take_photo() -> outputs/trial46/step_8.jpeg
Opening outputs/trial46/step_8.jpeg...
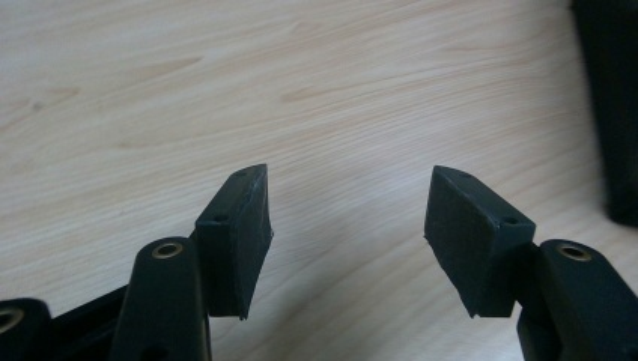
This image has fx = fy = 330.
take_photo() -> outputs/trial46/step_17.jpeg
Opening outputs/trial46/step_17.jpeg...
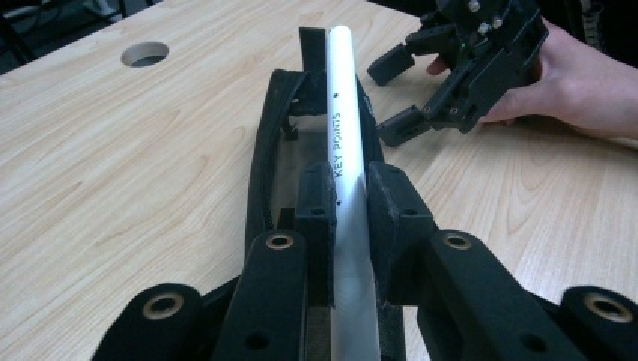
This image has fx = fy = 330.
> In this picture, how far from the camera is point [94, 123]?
28.3 centimeters
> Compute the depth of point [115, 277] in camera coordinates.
20.2 centimeters
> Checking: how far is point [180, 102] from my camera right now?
30.0 centimeters
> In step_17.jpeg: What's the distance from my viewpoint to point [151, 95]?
30.6 centimeters
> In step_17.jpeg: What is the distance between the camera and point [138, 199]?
23.7 centimeters
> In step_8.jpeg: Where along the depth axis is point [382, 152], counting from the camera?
17.3 centimeters
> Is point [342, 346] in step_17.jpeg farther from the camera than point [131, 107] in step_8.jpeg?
no
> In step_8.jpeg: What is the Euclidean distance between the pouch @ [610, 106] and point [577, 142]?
3.6 centimeters
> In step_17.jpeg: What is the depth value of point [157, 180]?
24.6 centimeters
